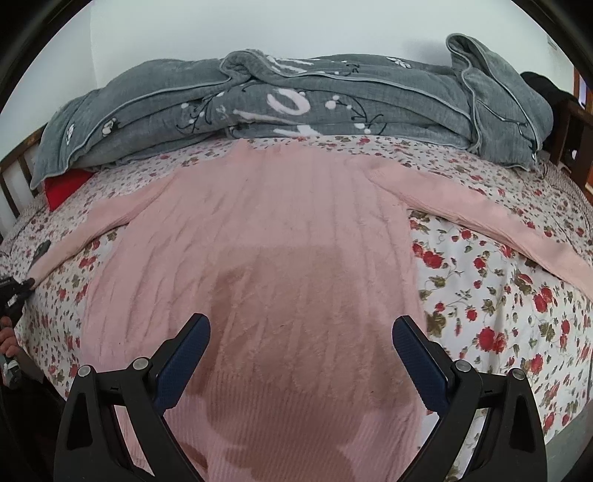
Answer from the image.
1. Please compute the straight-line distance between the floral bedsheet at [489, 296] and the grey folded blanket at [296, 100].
48.4 centimetres
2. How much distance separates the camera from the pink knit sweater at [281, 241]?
20.9 centimetres
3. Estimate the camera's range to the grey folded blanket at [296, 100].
41.4 centimetres
